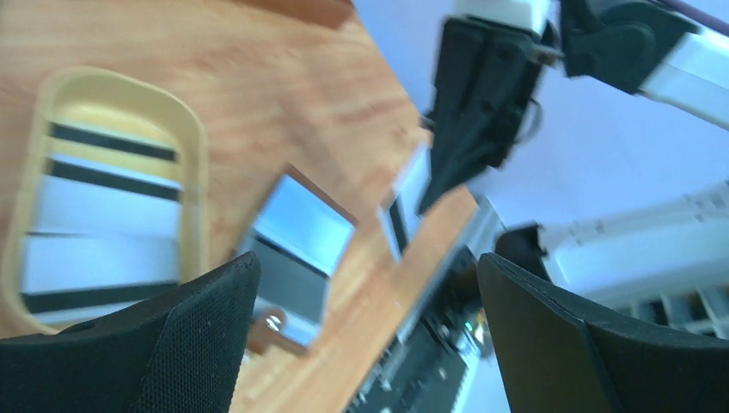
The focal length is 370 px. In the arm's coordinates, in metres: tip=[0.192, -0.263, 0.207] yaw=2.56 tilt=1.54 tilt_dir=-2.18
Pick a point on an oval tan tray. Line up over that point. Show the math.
Oval tan tray: at (89, 96)
Spot straight below the gripper: (189, 354)
Offset right in the image ~ -0.134 m
Offset up in the image ~ 0.157 m
Image right, in the arm's axes = (cos(yaw), sin(yaw)) = (cos(2.56), sin(2.56)) = (-0.836, 0.549)
Image up, in the arm's axes = (-sin(yaw), cos(yaw)) = (-0.549, -0.836)
Move = offset right * image right + offset up * image up = -0.134 * (-0.836, 0.549) + 0.157 * (-0.549, -0.836) = (0.026, -0.205) m
Target = tip + move = (0.192, -0.263) + (0.026, -0.205) = (0.218, -0.468) m
Distance to move = sqrt(0.026**2 + (-0.205)**2) = 0.207 m
Lined up before the move (within 0.02 m)? 0.207 >= 0.02, so no
